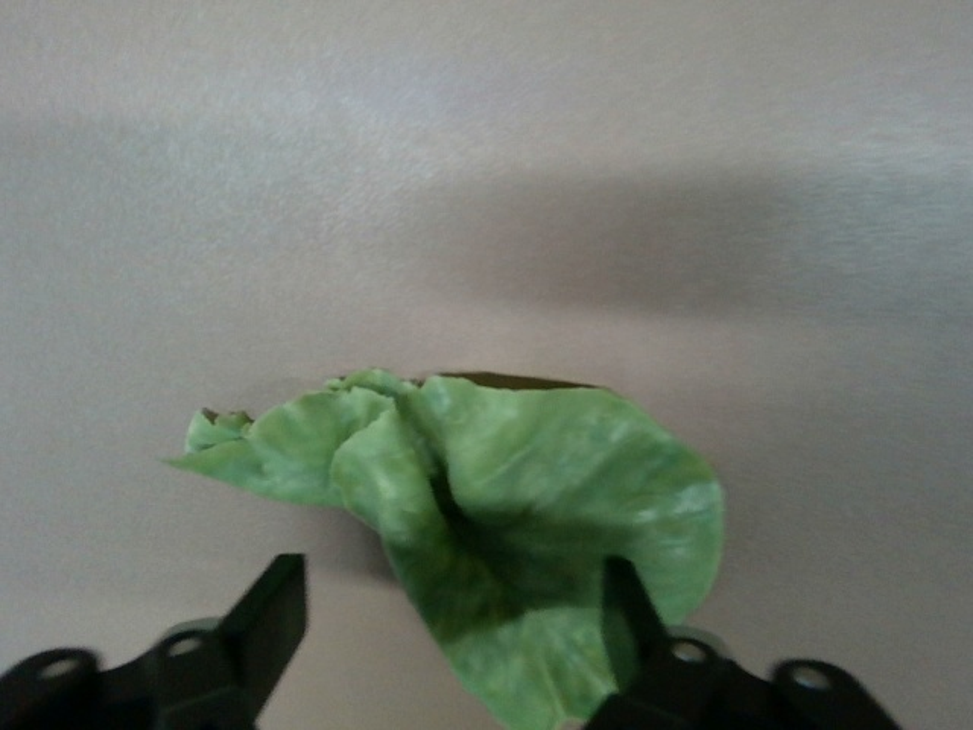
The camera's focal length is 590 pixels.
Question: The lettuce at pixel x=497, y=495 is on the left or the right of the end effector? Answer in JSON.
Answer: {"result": "right"}

